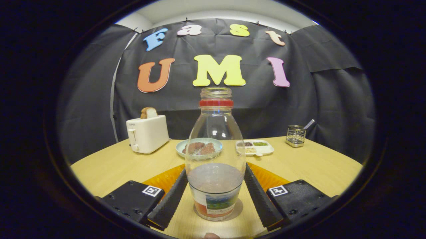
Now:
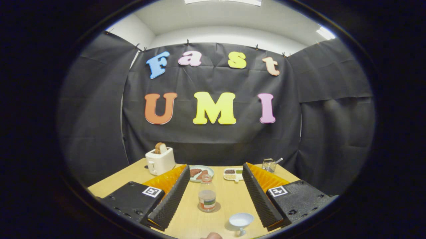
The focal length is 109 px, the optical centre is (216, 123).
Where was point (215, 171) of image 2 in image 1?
[224, 144]
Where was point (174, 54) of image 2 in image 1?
[172, 29]
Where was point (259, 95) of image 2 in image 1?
[268, 58]
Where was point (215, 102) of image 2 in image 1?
[218, 63]
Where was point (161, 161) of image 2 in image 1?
[144, 127]
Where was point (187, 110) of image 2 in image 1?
[186, 72]
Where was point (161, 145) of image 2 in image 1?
[149, 109]
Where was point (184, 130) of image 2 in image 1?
[181, 95]
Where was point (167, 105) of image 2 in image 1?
[163, 70]
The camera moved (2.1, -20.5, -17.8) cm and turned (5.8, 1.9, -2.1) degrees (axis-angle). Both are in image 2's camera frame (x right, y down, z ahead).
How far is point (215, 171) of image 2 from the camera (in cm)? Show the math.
In image 1: (224, 144)
Lens distortion: too large to triangulate
Depth ≈ 66.6 cm
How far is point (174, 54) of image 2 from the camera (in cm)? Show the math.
In image 1: (172, 29)
Lens distortion: too large to triangulate
Depth ≈ 82.8 cm
